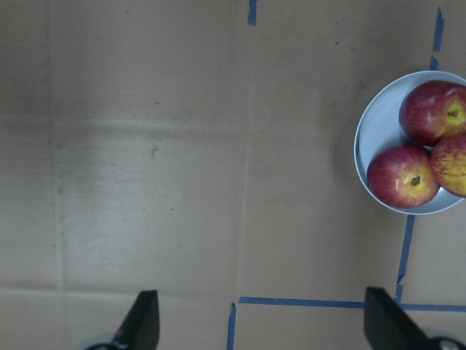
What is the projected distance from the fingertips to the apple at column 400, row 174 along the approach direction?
approx. 22.9 centimeters
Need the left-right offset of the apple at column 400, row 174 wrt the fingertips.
right: 17.8 centimeters
